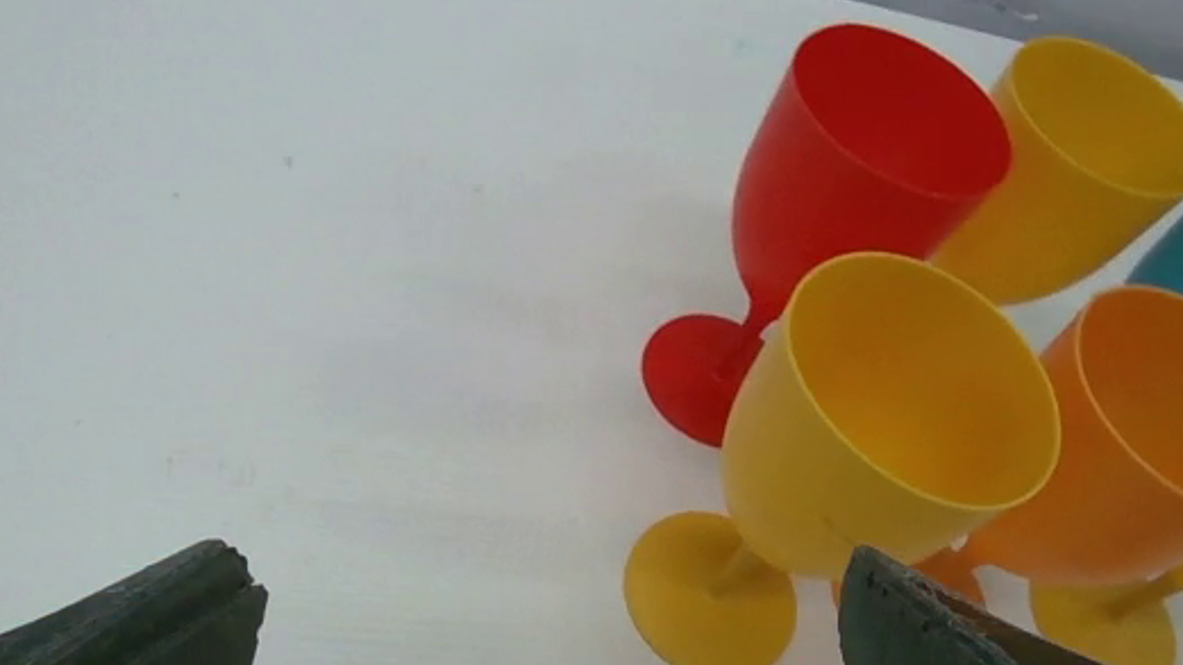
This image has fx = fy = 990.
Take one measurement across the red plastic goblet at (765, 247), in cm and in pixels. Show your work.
Actual size ≈ 18.1 cm
Edges: (643, 370), (950, 63)
Apparent size = √((950 - 643)² + (370 - 63)²) = 434 px
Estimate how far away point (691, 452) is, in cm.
44.3
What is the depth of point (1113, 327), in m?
0.319
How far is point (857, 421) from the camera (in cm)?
32.4
